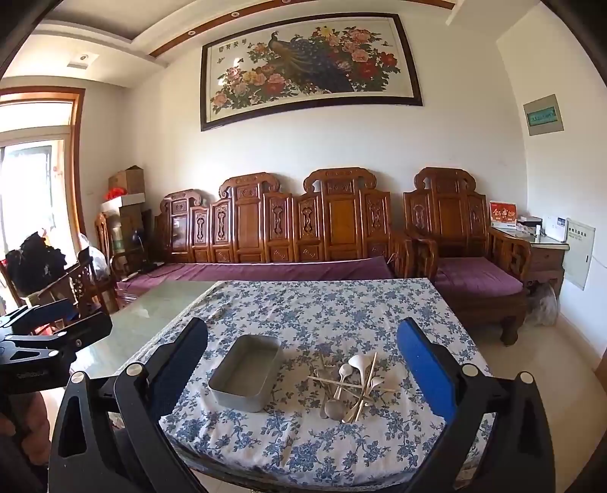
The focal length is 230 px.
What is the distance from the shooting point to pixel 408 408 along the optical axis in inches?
14.05

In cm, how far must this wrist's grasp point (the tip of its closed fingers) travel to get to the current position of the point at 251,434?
37.8

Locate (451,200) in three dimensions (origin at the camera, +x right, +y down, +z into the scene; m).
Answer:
(1.084, -0.404, 1.413)

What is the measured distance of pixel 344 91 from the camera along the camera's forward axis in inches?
55.37

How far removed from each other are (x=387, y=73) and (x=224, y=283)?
72.22 inches

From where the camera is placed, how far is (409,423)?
0.322 m

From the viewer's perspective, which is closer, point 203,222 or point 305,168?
point 305,168

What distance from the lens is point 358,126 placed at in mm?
1486

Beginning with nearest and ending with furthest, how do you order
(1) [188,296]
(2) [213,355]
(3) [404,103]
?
(2) [213,355]
(1) [188,296]
(3) [404,103]

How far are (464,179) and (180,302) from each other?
1.957 meters

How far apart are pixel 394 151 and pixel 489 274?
1.066 meters

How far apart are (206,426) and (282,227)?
1.465 metres

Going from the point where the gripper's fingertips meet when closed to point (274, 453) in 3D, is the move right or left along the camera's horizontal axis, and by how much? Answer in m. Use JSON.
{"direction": "left", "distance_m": 0.050}

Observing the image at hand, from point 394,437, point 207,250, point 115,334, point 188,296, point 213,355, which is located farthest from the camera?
point 207,250

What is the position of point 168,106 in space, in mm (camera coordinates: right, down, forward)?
(-1319, -1474, 1678)

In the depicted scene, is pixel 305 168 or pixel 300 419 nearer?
pixel 300 419

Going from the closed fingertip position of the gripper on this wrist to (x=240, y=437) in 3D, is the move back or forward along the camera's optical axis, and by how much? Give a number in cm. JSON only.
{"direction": "forward", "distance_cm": 20.0}

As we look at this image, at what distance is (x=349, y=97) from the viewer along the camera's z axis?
4.643 feet

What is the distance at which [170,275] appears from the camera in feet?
5.187

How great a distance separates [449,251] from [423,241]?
574 millimetres

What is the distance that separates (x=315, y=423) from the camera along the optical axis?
36.1 cm

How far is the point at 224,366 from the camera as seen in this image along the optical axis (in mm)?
485

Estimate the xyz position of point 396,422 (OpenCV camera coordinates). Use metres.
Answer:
(0.177, 0.314, 0.332)

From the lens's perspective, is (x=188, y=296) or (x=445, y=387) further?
(x=188, y=296)

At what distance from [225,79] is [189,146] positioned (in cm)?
68.8

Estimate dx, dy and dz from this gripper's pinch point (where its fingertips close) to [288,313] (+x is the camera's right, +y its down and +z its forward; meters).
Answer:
(-0.049, 0.159, 0.657)

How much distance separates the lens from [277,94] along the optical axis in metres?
1.502
